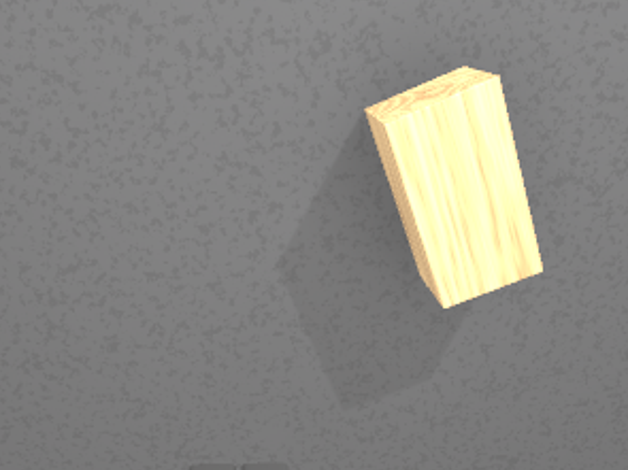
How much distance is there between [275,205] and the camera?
23.0 cm

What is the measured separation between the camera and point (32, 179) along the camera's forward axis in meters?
0.212

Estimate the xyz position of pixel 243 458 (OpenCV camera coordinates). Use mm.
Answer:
(-36, 113, 278)

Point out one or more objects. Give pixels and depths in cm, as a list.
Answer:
- block (458,183): 20.4 cm

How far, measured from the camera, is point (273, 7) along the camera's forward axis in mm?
203

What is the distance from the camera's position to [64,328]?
0.779ft

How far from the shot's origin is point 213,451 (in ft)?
0.898

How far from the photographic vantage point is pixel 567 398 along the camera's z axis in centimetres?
29.0

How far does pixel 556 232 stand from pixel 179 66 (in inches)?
6.71

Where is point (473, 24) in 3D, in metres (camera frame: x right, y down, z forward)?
(0.057, -0.076, 0.215)

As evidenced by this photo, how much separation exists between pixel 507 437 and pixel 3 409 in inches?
9.78

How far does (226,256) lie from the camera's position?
23.5cm

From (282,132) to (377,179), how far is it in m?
0.043

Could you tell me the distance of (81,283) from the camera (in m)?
0.231
